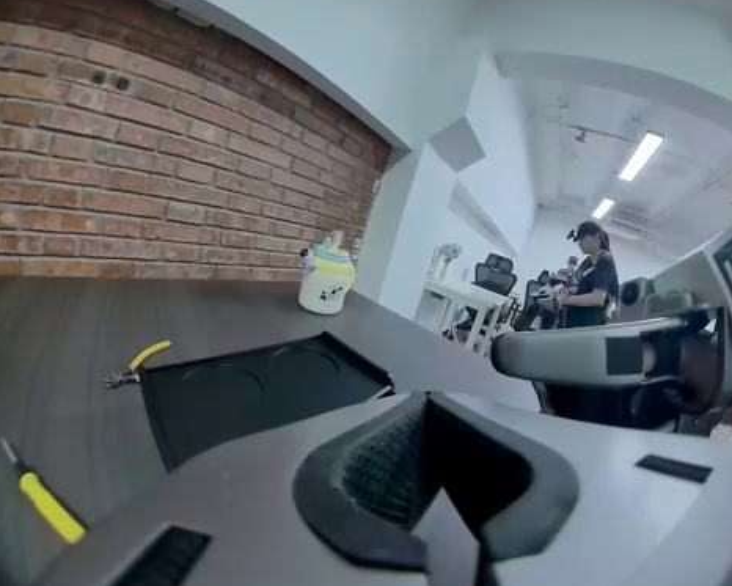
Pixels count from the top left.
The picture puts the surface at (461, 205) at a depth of 1.9 meters.
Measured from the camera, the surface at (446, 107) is 0.9 meters away.
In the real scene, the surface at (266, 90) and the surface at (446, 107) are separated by 0.8 meters, point to point.
